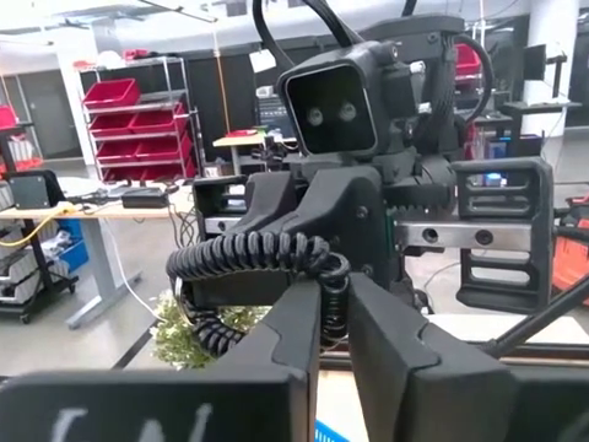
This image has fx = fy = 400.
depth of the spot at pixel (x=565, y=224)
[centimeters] 223
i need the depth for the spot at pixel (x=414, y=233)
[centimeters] 17
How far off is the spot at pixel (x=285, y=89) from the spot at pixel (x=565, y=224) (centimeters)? 255
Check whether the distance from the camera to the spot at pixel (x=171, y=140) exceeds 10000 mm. No
